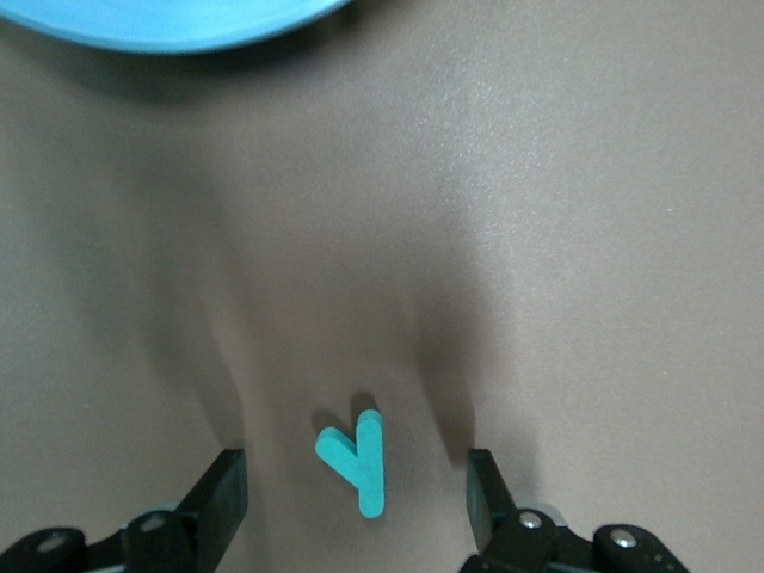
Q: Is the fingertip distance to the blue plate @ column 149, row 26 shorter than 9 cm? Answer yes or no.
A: no
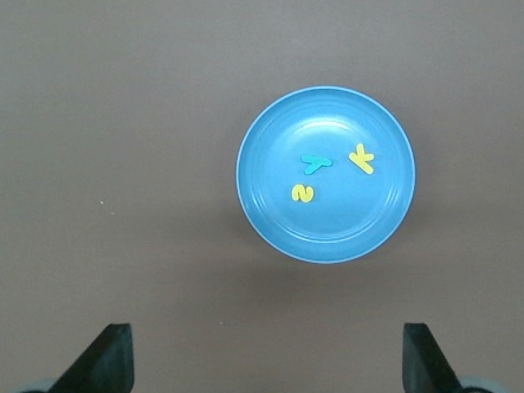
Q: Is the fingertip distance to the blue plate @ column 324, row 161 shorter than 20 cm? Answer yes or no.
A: no
